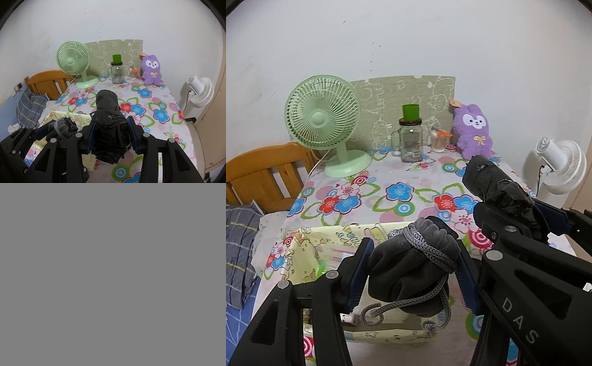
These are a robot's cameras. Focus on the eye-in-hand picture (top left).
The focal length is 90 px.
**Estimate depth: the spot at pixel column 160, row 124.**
30cm.

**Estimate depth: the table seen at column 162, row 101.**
40cm.

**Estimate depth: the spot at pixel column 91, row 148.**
7cm.

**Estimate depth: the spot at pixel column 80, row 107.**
42cm.

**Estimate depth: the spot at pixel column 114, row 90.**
52cm.

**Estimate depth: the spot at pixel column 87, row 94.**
51cm.

